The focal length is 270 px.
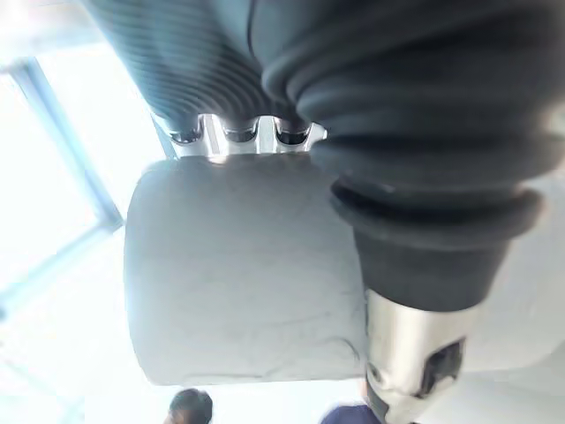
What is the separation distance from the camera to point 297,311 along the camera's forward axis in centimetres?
7.4

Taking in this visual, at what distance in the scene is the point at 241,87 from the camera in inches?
3.03

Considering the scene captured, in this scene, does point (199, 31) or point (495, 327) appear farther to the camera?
point (495, 327)

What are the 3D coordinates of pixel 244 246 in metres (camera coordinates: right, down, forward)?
(-0.013, 0.007, 0.074)

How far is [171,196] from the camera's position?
78 millimetres

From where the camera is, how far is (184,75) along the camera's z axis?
7.8 cm

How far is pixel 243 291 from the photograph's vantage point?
2.89 inches

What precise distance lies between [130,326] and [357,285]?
6.8cm

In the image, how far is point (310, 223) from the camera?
0.075m

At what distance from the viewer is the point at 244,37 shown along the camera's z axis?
61mm

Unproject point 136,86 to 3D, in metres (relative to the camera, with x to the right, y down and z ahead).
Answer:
(-0.053, -0.046, 0.092)

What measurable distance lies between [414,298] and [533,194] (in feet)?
0.104

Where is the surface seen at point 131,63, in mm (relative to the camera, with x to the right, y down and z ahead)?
(-48, -47, 80)

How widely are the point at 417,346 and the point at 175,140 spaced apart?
11.5cm

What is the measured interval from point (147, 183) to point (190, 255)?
1.11 inches

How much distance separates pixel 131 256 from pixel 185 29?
60mm

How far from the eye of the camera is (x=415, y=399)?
0.237ft

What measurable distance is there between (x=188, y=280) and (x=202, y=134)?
73mm

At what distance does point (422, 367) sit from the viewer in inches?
2.61
